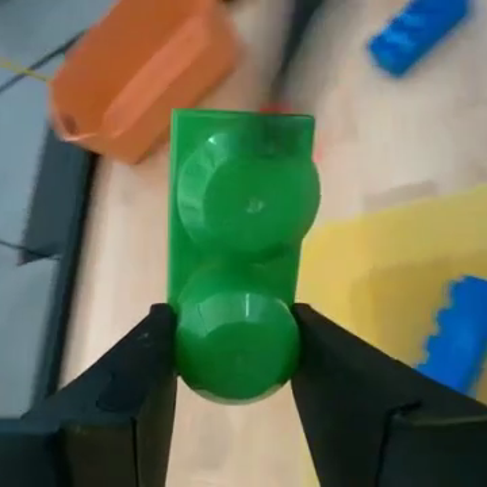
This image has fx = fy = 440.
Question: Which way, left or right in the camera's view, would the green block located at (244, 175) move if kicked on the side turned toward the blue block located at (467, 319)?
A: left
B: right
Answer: A

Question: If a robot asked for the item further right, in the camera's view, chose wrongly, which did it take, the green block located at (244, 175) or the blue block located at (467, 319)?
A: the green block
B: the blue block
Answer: A

